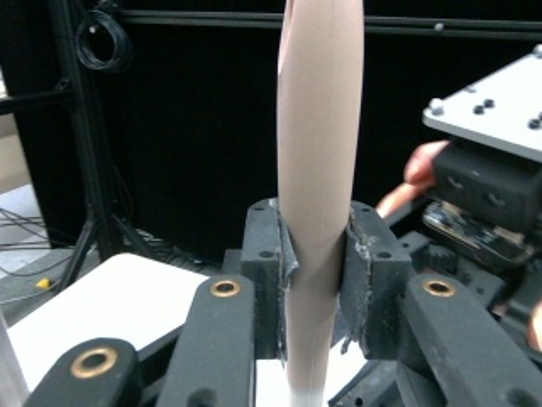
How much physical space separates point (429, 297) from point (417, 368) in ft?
0.047

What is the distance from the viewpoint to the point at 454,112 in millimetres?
161

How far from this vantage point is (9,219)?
1.742 meters

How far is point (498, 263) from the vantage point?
15.2 cm

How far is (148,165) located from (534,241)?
1352 millimetres

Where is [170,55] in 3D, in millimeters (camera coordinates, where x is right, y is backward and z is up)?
(-316, -1153, 466)

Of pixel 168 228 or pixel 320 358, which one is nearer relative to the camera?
pixel 320 358

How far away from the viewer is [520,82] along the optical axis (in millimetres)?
154

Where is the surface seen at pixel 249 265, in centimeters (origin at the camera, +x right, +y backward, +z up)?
(-0.4, -7.9, -1.3)

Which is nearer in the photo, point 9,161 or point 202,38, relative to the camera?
point 202,38

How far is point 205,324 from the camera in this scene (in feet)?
0.201

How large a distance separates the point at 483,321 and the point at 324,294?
0.051 m

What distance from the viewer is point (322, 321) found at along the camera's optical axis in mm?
114

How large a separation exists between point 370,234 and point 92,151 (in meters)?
1.365

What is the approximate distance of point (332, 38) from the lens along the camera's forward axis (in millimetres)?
75

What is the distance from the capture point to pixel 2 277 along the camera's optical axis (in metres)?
1.492

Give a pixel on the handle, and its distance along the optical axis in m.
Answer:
[315, 211], 0.091 m

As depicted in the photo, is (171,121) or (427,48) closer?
(427,48)
